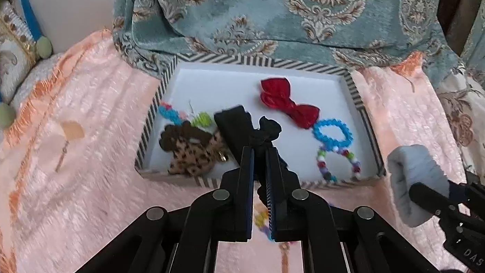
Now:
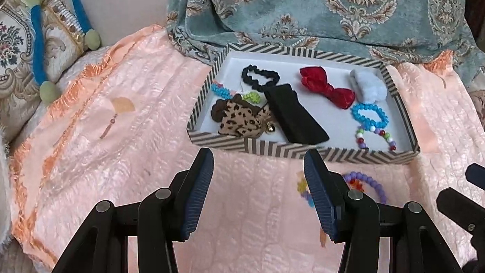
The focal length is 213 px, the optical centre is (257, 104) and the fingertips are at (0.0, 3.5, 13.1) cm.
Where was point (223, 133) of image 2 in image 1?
[172, 172]
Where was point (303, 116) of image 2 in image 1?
[258, 143]
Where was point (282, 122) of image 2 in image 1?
[235, 151]
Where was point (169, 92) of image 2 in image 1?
[115, 116]
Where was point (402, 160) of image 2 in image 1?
[366, 183]
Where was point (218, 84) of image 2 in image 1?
[166, 106]
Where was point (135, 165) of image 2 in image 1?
[90, 206]
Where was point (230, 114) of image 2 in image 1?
[180, 155]
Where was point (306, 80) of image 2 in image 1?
[264, 95]
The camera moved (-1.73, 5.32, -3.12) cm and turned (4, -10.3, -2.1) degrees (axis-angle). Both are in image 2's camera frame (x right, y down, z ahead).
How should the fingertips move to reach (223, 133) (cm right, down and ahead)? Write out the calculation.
Same point in image 1: (172, 172)
Lens distortion: too large to triangulate
Depth ~ 25.9 cm
Right of the camera ~ -4.3 cm
Down from the camera ~ 3.6 cm
Offset = (right, down, depth) - fingertips = (-4.3, 3.6, 25.9) - (0.0, 3.5, 13.1) = (-4.3, 0.1, 12.8) cm
Between the fingers? no
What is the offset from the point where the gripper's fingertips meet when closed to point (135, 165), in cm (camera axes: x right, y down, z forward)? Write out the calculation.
Same point in image 1: (90, 206)
Lens distortion: too large to triangulate
Depth ~ 23.4 cm
Right of the camera ~ -15.9 cm
Down from the camera ~ 7.9 cm
Offset = (right, down, depth) - fingertips = (-15.9, 7.9, 23.4) - (0.0, 3.5, 13.1) = (-15.9, 4.4, 10.3) cm
Between the fingers? no
